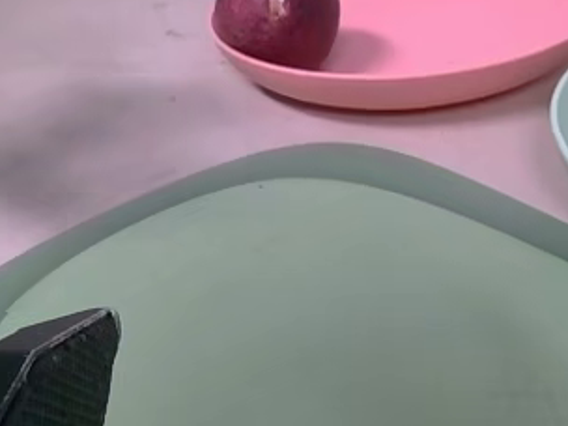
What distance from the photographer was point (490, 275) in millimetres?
220

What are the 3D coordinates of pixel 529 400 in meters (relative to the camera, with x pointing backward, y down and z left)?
(-0.180, 0.047, -0.062)

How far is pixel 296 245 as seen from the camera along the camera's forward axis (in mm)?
248

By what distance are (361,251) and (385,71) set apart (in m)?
0.134

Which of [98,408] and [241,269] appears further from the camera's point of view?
[241,269]

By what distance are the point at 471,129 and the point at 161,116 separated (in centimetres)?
14.3

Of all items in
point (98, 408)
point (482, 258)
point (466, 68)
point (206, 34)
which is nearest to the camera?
point (98, 408)

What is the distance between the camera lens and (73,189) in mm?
304

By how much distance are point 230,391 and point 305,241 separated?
6.7 cm

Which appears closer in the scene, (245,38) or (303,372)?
(303,372)

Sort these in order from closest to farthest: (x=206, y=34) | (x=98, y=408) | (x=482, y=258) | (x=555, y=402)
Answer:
(x=98, y=408) < (x=555, y=402) < (x=482, y=258) < (x=206, y=34)

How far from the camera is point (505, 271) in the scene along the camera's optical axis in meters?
0.220

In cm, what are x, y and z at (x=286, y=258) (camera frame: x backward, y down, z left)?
(-24.3, 1.5, -0.1)

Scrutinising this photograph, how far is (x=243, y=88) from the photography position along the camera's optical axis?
1.179ft

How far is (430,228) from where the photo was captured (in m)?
0.242

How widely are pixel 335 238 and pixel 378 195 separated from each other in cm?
2.7

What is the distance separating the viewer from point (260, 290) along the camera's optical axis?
0.232 meters

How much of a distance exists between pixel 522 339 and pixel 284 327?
0.067m

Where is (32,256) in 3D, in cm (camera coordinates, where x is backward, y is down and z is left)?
(-26.2, 1.6, 8.9)

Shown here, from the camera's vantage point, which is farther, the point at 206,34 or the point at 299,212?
the point at 206,34

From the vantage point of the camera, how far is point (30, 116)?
0.371m

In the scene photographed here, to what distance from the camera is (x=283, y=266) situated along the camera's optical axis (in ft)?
0.787

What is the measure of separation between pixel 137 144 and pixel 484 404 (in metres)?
0.203
